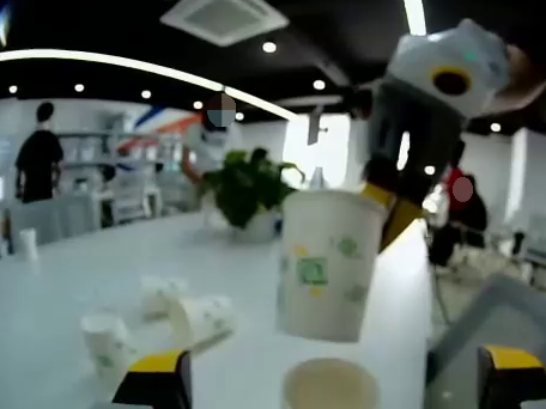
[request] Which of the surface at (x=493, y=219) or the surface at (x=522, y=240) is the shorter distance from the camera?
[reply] The surface at (x=522, y=240) is nearer the lens.
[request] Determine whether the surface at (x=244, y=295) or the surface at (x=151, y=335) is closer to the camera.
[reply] That's the surface at (x=151, y=335).
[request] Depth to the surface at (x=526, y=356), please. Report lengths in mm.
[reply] Maybe 48 mm.
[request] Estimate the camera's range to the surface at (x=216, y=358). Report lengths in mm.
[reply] Its depth is about 286 mm.
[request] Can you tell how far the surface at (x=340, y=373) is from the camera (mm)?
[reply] The camera is 158 mm from the surface at (x=340, y=373).
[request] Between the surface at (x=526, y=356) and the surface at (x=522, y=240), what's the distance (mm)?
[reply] roughly 2994 mm
